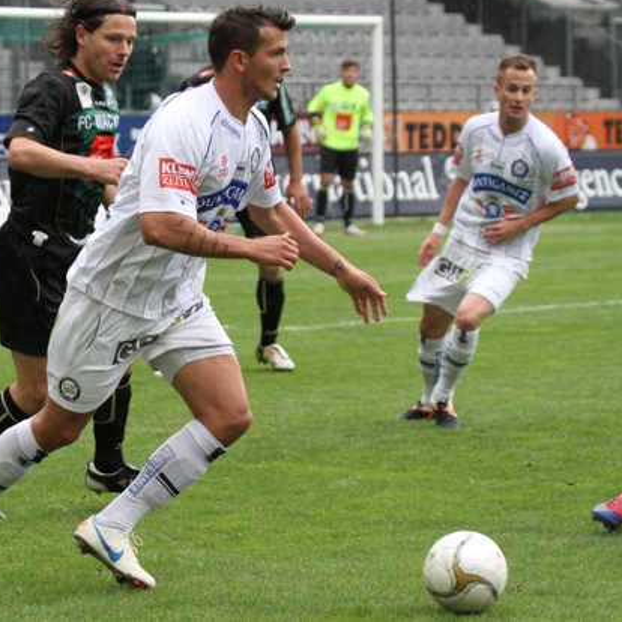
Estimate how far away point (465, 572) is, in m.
8.984
